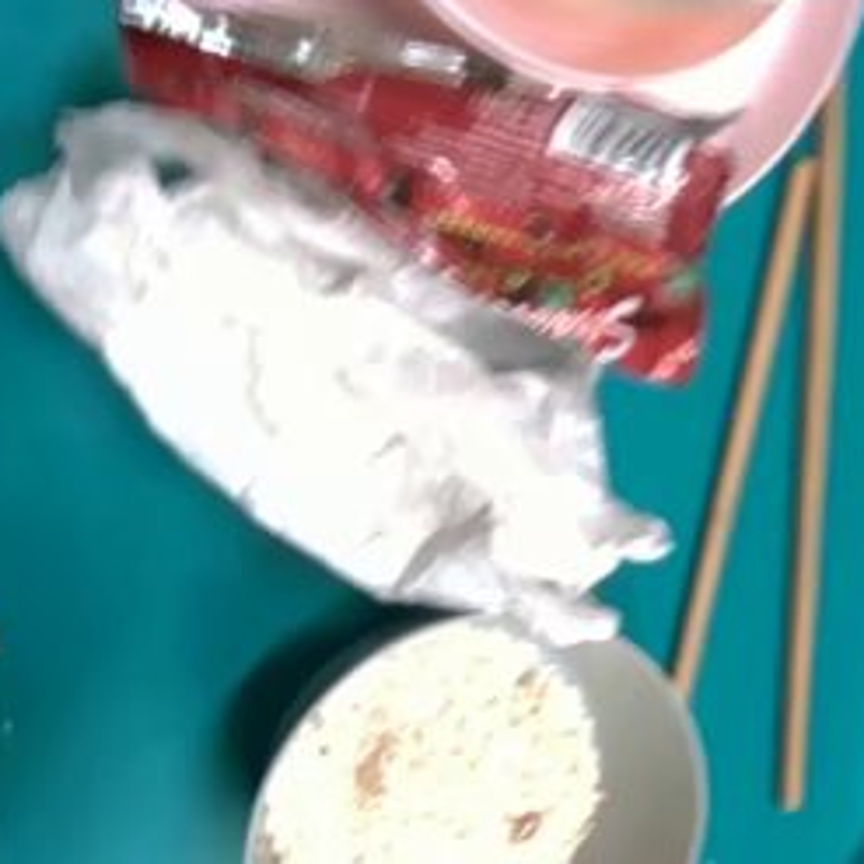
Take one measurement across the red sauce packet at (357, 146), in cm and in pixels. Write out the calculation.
Physical span ≈ 12.8 cm
Edge pixels: (127, 70), (701, 261)
Apparent span = √((701 - 127)² + (261 - 70)²) = 605 px
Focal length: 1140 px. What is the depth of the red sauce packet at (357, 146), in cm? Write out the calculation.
Distance = focal length · physical span / apparent span = 1140 · 12.8 / 605 = 24.1 cm
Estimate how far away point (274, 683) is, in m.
0.297
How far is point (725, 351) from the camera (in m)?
0.327
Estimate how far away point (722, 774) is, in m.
0.365
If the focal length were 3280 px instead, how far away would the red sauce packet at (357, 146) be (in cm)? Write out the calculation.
Distance = focal length · physical span / apparent span = 3280 · 12.8 / 605 = 69.4 cm
